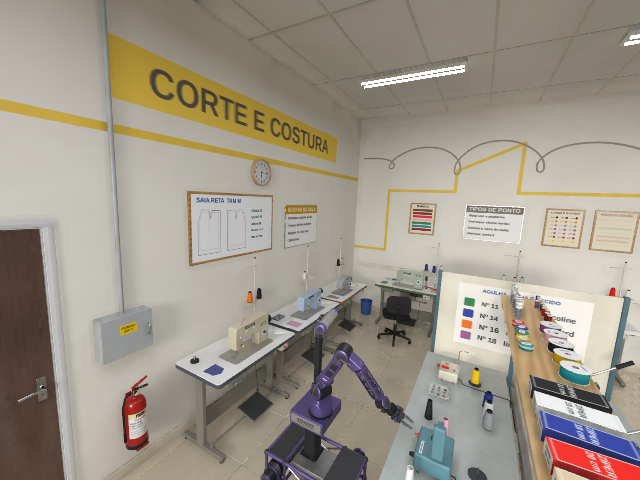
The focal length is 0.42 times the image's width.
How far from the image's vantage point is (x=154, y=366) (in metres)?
2.37

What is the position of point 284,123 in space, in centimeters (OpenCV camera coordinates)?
(-43.9, -144.2, 350.6)

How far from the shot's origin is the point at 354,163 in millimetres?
5474

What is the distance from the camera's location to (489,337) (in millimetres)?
2459

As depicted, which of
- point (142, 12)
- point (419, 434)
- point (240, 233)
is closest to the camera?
point (419, 434)

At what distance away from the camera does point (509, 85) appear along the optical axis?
3.70 metres

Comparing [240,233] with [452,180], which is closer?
[240,233]

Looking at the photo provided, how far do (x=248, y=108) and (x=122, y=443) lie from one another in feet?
10.36

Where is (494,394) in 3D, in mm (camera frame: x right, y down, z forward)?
(1294, 1146, 2101)

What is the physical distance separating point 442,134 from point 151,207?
4608mm

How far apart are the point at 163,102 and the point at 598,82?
16.156ft

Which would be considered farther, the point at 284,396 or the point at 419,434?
the point at 284,396

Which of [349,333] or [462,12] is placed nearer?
[462,12]

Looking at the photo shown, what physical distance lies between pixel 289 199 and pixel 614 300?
126.35 inches

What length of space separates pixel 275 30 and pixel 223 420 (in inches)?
151.22

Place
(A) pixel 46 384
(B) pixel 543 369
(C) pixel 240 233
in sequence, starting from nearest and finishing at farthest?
(B) pixel 543 369
(A) pixel 46 384
(C) pixel 240 233

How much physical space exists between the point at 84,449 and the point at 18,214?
1.66 metres

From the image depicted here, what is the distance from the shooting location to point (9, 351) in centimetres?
160.5

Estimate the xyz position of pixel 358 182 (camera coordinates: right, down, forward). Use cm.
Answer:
(77.7, -116.0, 571.5)

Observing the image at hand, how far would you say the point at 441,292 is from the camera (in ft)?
8.59

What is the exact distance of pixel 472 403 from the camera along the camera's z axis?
2.00m

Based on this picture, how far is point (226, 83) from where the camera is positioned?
8.840 feet

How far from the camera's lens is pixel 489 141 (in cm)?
454.6
